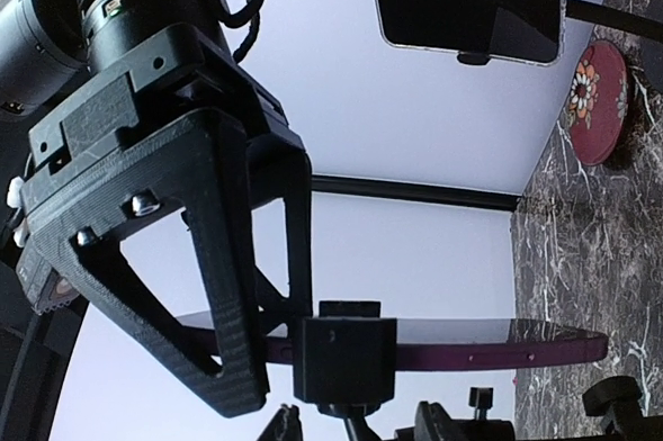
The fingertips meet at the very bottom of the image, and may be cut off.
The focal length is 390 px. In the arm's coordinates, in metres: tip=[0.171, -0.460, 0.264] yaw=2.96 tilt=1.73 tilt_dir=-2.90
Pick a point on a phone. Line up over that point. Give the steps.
Phone: pixel (493, 9)
Spot straight below the gripper: (360, 421)
Error right in the picture ≈ 0.257 m
Error up in the picture ≈ -0.027 m, after correcting for the viewing angle (in raw pixels, the point is above the landing spot)
Picture right, in the arm's axes = (cos(yaw), sin(yaw)) = (cos(2.96), sin(2.96)) = (-0.984, 0.181)
Picture up, in the arm's axes = (-sin(yaw), cos(yaw)) = (-0.181, -0.984)
Move = error right × picture right + error up × picture up = 0.257 × (-0.984, 0.181) + (-0.027) × (-0.181, -0.984) = (-0.248, 0.073) m
Goal = tip + move = (0.171, -0.460) + (-0.248, 0.073) = (-0.077, -0.387) m
Distance to move = √((-0.248)² + 0.073²) = 0.259 m
Lined up to begin with (within 0.02 m)? 0.259 ≥ 0.02, so no
